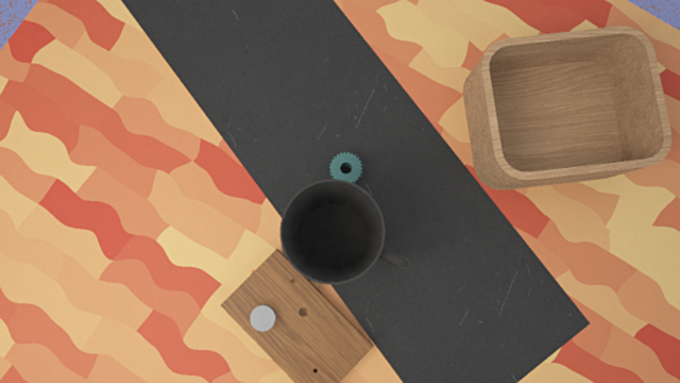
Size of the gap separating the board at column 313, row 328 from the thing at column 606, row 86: 0.21 m
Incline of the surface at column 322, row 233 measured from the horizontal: 0 degrees
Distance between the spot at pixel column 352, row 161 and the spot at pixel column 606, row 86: 0.31 m
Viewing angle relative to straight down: 7 degrees
